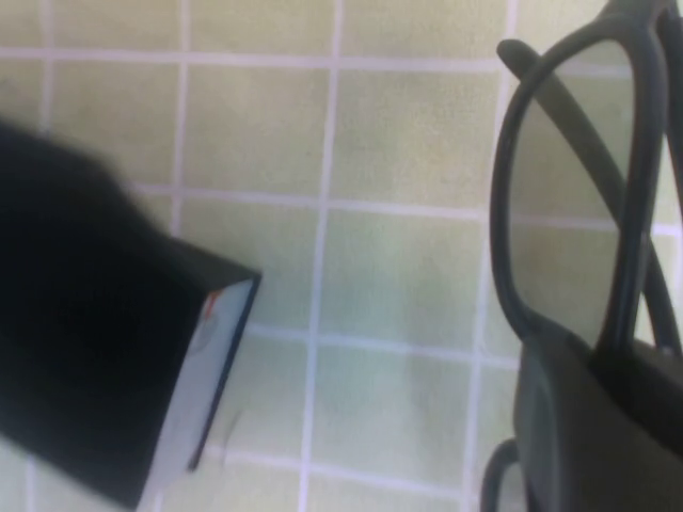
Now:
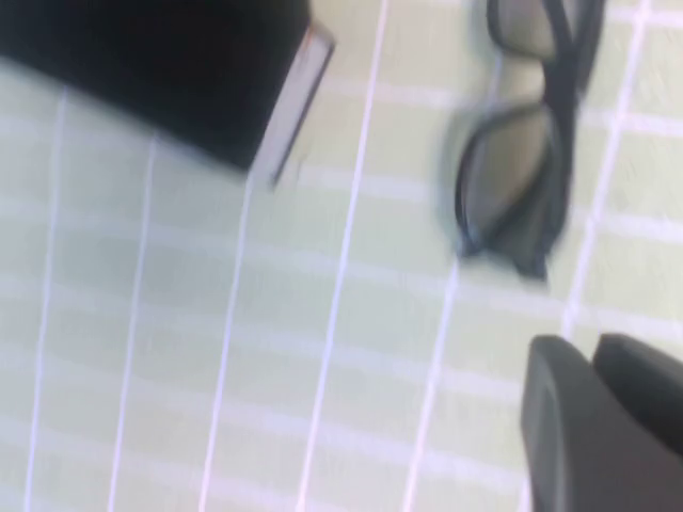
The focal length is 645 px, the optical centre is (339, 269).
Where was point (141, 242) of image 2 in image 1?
out of view
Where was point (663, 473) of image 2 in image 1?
on the gripper
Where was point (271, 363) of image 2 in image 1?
out of view
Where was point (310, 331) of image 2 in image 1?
out of view
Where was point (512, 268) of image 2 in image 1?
out of view
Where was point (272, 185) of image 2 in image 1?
[195, 463]
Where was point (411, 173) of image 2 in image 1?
[379, 451]
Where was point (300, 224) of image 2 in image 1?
out of view
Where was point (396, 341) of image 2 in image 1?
out of view
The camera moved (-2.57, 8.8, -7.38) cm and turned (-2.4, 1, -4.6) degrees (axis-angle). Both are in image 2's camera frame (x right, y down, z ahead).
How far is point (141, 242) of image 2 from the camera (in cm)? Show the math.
Same point in image 1: out of view, so can't triangulate
Depth ≈ 30.3 cm
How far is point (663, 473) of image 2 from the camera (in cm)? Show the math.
Same point in image 1: it moves with the camera, so can't triangulate
Depth ≈ 7.2 cm
